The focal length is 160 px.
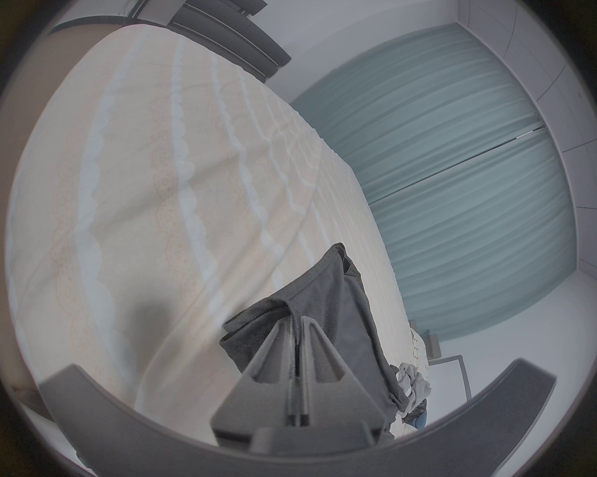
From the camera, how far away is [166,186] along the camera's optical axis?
99 mm

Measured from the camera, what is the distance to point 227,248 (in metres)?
0.128

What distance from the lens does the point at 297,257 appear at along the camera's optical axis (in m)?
0.201

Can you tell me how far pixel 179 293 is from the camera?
0.087 metres

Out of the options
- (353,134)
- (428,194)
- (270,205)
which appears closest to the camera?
(270,205)

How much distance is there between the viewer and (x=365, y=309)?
302 mm

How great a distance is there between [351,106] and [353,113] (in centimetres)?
9.5

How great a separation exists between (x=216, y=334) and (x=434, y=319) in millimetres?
2073

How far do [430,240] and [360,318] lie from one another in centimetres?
139.3

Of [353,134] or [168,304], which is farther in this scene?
[353,134]

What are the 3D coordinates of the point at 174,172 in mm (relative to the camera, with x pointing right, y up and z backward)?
(-101, 54, -106)

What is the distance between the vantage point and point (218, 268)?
11.5 cm

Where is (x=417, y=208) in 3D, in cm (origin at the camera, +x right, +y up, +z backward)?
(106.0, 26.0, -121.4)

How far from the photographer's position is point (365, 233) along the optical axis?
62.3cm

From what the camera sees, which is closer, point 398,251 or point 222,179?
point 222,179

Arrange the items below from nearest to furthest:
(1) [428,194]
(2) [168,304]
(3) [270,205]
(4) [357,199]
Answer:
1. (2) [168,304]
2. (3) [270,205]
3. (4) [357,199]
4. (1) [428,194]

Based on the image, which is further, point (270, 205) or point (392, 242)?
point (392, 242)

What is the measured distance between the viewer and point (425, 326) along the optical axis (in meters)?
1.329

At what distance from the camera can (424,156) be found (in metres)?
1.097

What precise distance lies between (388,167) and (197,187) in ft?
5.239

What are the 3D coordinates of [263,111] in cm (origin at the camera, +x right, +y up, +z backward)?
(-7.1, 26.5, -28.1)

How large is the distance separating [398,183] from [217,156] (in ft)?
5.071

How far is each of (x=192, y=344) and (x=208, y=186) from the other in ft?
0.414
